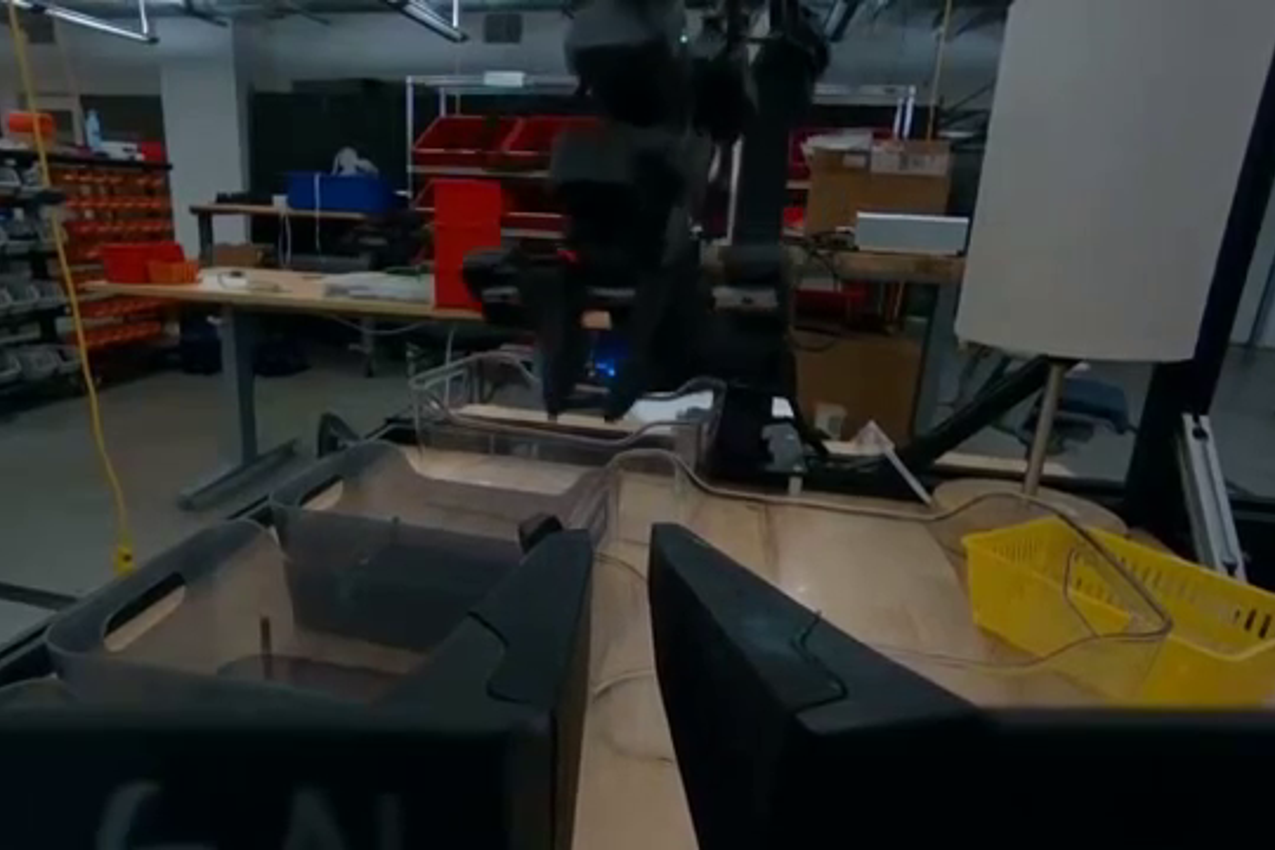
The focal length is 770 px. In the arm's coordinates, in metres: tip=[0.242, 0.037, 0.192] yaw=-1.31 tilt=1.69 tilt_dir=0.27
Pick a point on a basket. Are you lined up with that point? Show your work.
Basket: pixel (1231, 657)
Spot straight below the gripper: below the picture
Offset right in the picture ≈ 0.339 m
Offset up in the picture ≈ 0.252 m
Picture right, in the arm's axes = (cos(yaw), sin(yaw)) = (cos(-1.31), sin(-1.31)) = (0.258, -0.966)
Picture up, in the arm's axes = (-sin(yaw), cos(yaw)) = (0.966, 0.258)
Move = offset right * picture right + offset up * picture up = 0.339 * (0.258, -0.966) + 0.252 * (0.966, 0.258) = (0.331, -0.262) m
Target = tip + move = (0.242, 0.037) + (0.331, -0.262) = (0.573, -0.225) m
Distance to move = sqrt(0.331^2 + (-0.262)^2) = 0.422 m
Lined up (within 0.02 m)? 0.422 >= 0.02, so no
